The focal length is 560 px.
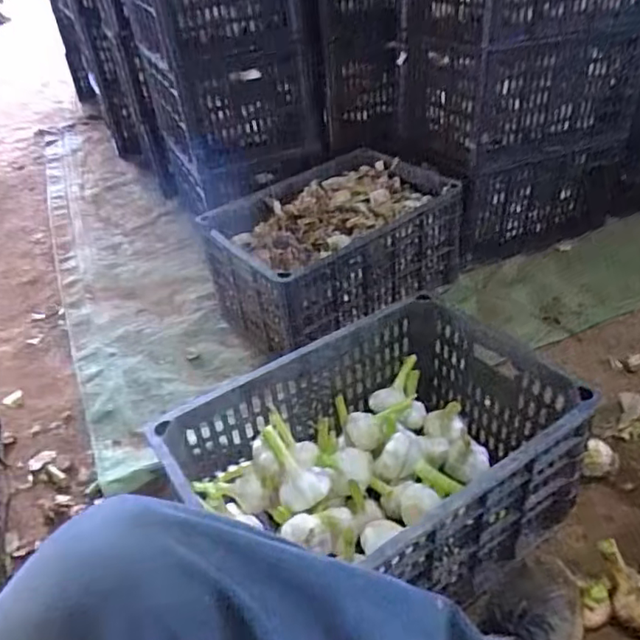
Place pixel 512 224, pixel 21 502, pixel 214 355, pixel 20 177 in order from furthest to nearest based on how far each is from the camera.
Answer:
pixel 20 177
pixel 512 224
pixel 214 355
pixel 21 502

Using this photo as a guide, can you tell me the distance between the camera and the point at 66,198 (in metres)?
1.75

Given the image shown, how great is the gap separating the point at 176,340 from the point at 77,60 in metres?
1.55

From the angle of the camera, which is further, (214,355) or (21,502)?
(214,355)

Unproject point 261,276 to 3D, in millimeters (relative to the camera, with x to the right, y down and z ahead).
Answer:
(-103, -77, 989)

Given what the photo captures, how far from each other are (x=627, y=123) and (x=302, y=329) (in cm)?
90.3

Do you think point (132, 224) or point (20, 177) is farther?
point (20, 177)

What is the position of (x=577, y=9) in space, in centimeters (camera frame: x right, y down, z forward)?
(49.7, -60.0, 108.7)

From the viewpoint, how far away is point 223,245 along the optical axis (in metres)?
1.05

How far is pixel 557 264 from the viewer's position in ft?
4.03

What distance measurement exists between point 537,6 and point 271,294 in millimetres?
728

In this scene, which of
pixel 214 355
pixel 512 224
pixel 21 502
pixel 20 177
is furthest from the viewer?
pixel 20 177

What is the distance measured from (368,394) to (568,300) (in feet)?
1.78

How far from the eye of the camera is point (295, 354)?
763mm

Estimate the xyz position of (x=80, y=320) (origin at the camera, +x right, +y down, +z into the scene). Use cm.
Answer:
(-53.1, 0.1, 125.1)

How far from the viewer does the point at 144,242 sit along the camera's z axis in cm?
149.6

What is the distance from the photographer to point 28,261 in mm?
1519

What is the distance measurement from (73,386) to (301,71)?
0.83m

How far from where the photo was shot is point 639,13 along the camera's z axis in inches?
45.55

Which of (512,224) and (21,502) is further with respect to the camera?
(512,224)

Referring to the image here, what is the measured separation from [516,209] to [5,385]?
1.14m

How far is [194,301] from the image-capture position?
126.0 centimetres

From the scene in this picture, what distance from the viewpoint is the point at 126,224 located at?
1.65 meters
